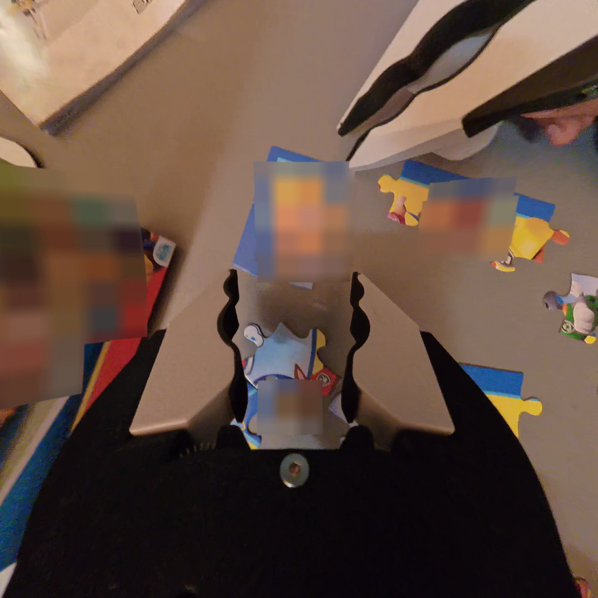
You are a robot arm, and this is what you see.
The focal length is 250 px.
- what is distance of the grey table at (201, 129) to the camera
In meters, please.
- 0.175 m
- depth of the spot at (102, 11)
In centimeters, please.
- 16.9 cm
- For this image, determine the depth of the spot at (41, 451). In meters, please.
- 0.121 m
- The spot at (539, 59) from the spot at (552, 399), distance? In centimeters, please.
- 20.0 cm
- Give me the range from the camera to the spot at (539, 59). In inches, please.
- 3.5 in
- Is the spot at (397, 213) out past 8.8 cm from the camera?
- yes
